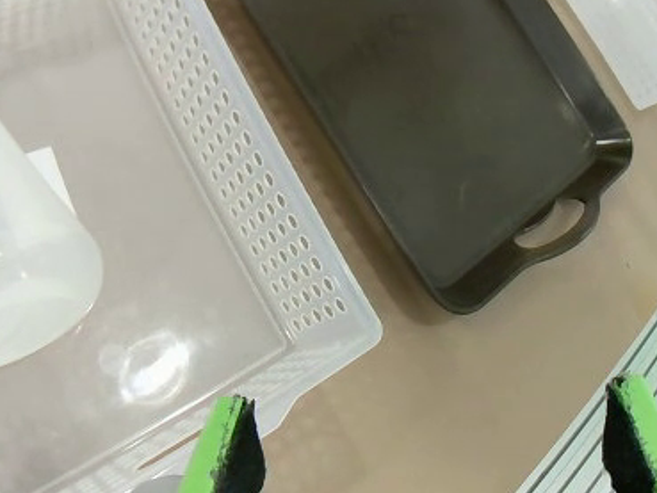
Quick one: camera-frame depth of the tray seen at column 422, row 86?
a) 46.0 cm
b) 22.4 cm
a)
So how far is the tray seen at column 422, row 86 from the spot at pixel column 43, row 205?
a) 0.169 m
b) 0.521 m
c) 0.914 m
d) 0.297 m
d)
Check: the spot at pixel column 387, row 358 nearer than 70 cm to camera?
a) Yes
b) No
a)
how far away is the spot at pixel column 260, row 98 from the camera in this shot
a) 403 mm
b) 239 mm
a)
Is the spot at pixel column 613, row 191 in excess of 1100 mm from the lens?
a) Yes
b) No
b)
